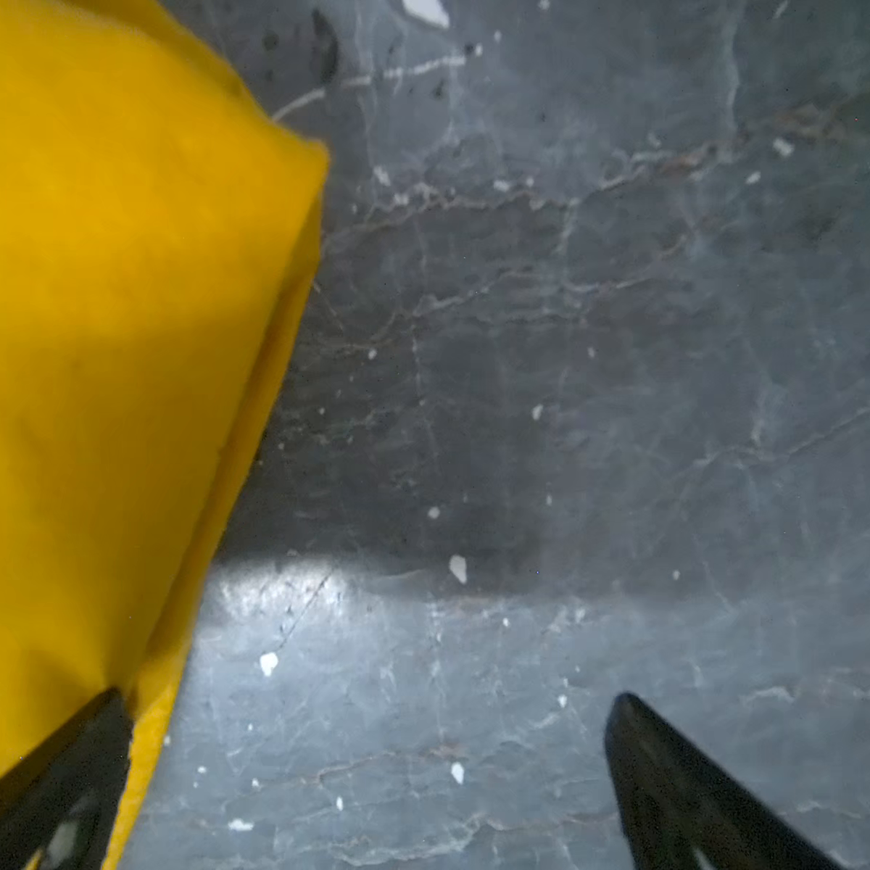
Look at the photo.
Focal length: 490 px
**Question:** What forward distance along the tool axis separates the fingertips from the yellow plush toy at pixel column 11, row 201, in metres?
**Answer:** 0.023

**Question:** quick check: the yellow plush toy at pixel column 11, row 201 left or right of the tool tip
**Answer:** left

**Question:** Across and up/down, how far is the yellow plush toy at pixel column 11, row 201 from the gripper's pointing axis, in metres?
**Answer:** left 0.060, up 0.084

